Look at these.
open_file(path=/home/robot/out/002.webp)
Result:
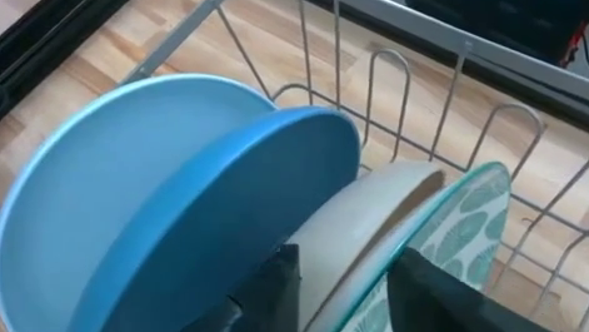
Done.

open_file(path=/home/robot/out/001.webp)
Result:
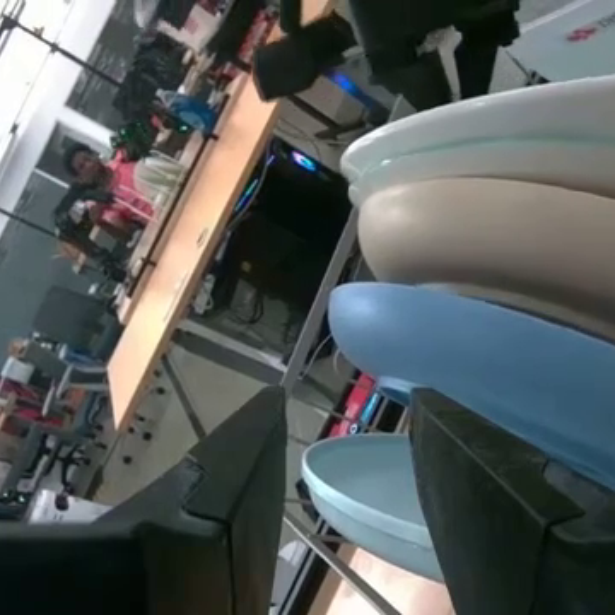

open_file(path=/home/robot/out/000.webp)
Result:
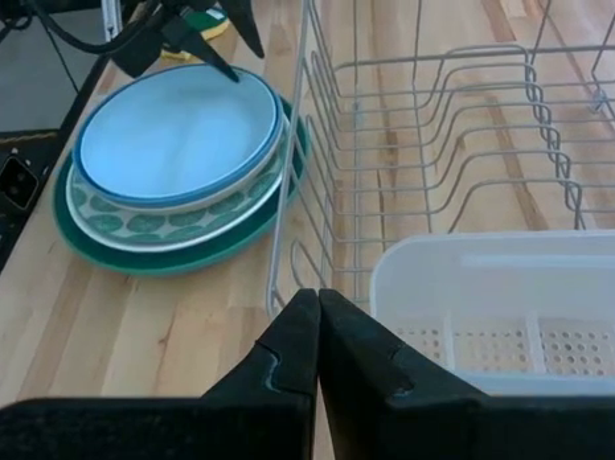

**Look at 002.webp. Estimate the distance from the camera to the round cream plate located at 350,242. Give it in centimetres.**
It's roughly 10.0 cm from the lens.

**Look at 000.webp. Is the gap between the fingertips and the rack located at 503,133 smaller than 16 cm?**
no

